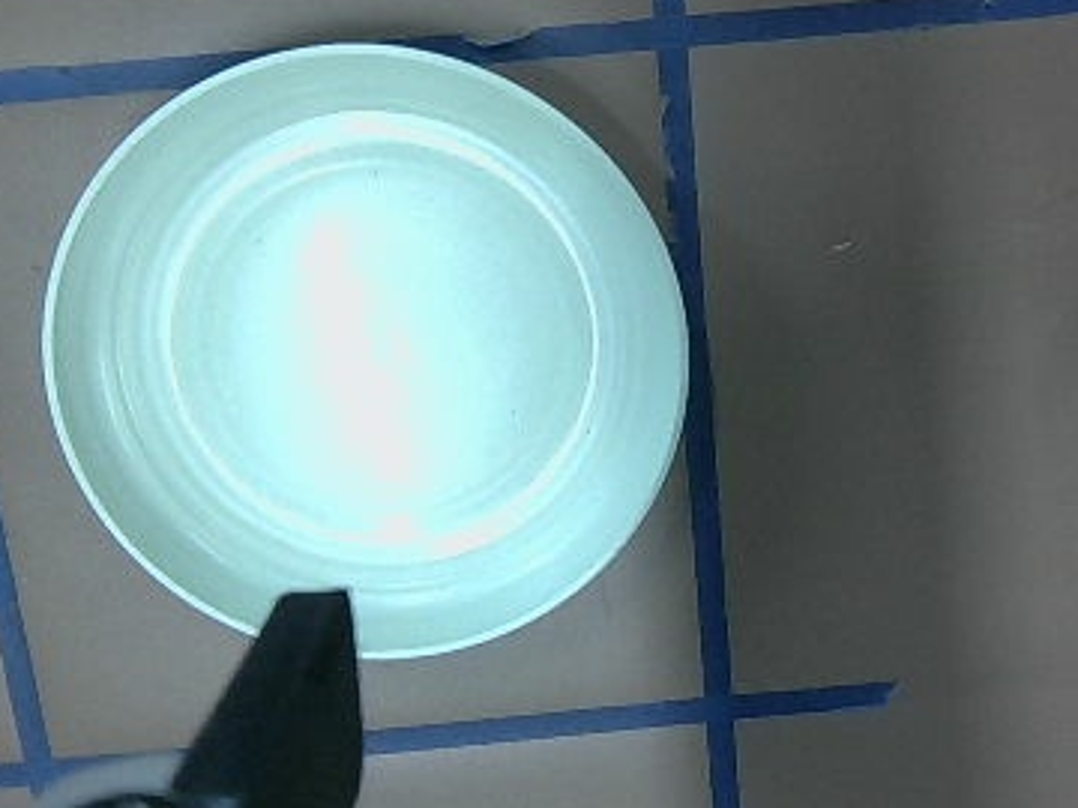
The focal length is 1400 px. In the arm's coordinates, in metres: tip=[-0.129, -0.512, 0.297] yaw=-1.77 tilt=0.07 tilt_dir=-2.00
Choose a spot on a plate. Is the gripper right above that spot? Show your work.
Plate: at (366, 342)
Going straight down, the gripper lands at: (671, 204)
Gap right in the picture ≈ -0.099 m
Gap up in the picture ≈ -0.042 m
Picture right, in the arm's axes = (cos(yaw), sin(yaw)) = (cos(-1.77), sin(-1.77)) = (-0.198, -0.980)
Picture up, in the arm's axes = (-sin(yaw), cos(yaw)) = (0.980, -0.198)
Move = gap right × picture right + gap up × picture up = -0.099 × (-0.198, -0.980) + (-0.042) × (0.980, -0.198) = (-0.022, 0.105) m
Goal = tip + move = (-0.129, -0.512) + (-0.022, 0.105) = (-0.151, -0.407) m
Distance to move = √((-0.022)² + 0.105²) = 0.107 m
Lined up (within 0.02 m)? 0.107 ≥ 0.02, so no
